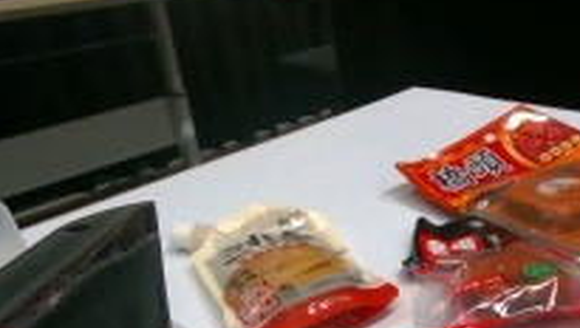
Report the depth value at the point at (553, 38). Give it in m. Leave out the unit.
1.248

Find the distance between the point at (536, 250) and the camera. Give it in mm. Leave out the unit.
330

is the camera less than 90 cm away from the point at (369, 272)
Yes.

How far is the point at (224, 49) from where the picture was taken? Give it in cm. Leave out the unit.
259.0

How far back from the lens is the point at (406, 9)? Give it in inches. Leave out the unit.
63.7

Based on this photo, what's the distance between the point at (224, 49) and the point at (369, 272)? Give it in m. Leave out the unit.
2.298

